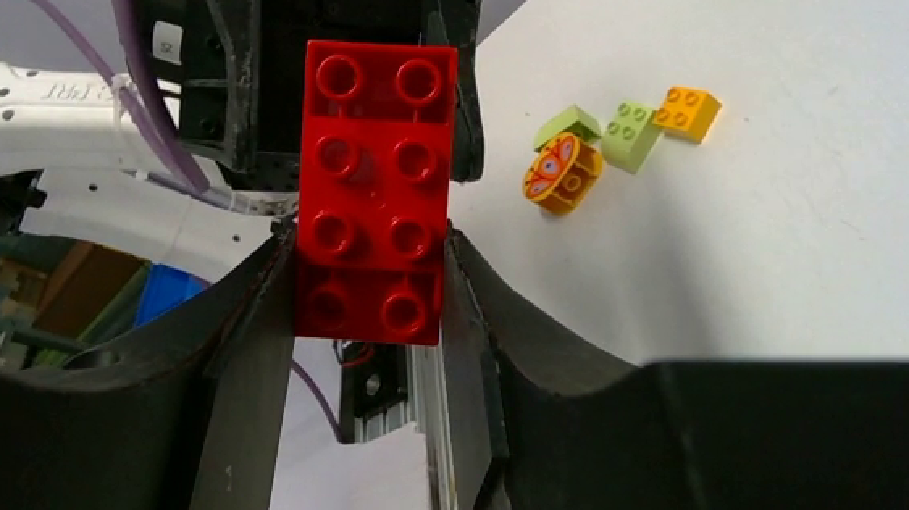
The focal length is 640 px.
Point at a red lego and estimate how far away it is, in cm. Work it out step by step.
Position in the image: (375, 194)
Endpoints: (366, 341), (382, 44)
Span in the image = sqrt((382 - 366)**2 + (341 - 44)**2) = 297 px
Physical span ~ 6.2 cm
Distance from the camera = focal length * physical span / span in the image = 640 * 6.2 / 297 = 13.4 cm
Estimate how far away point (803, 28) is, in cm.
41.7
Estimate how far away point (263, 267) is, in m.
0.115
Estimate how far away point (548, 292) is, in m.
0.494
